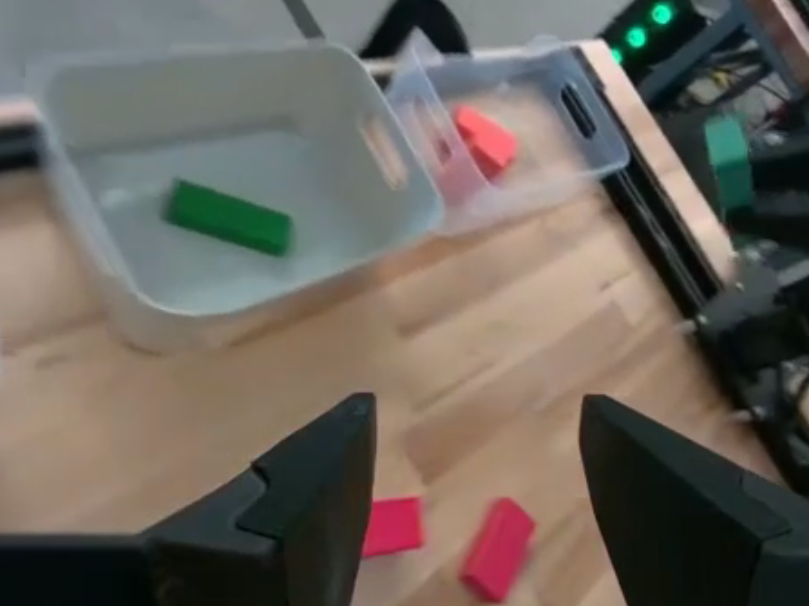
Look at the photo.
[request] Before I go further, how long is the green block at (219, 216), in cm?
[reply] 7.4 cm
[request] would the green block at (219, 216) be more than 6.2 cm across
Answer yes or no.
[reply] no
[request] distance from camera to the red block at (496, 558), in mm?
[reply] 375 mm
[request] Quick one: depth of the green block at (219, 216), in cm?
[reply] 35.8 cm
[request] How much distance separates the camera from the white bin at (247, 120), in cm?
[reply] 39.4 cm
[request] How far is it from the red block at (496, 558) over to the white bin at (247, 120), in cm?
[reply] 33.3 cm
